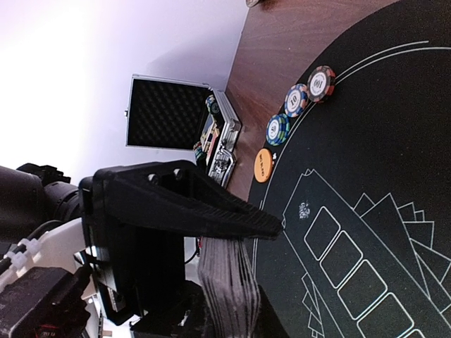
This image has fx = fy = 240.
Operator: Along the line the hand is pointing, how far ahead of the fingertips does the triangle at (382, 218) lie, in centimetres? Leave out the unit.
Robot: 6.0
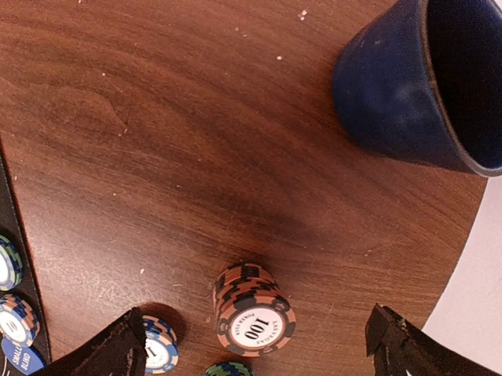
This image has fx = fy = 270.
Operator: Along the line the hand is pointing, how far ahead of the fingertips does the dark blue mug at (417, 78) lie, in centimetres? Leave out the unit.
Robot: 1.7
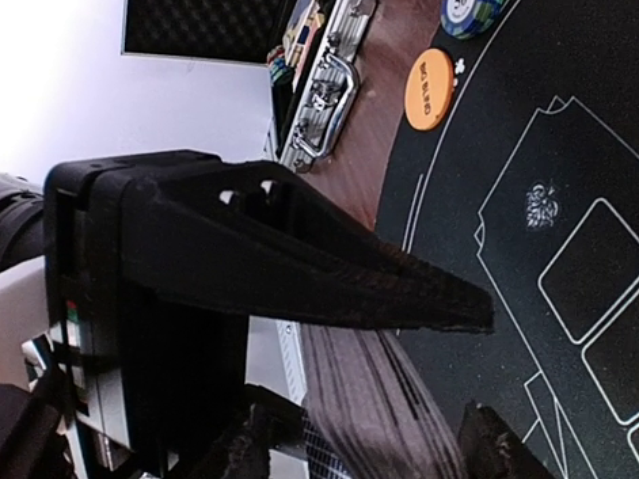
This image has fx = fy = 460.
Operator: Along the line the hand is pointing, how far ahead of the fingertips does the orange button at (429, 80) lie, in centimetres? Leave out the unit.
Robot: 20.1
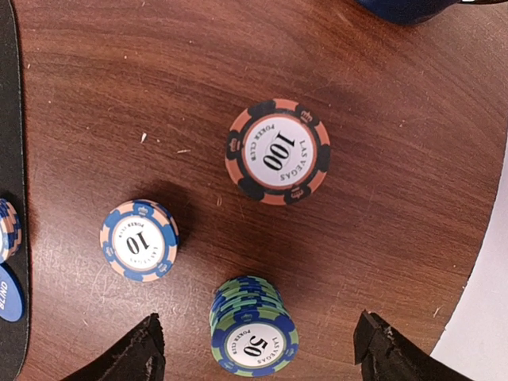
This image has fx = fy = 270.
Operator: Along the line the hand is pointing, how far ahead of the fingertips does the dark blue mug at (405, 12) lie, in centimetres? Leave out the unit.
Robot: 8.8
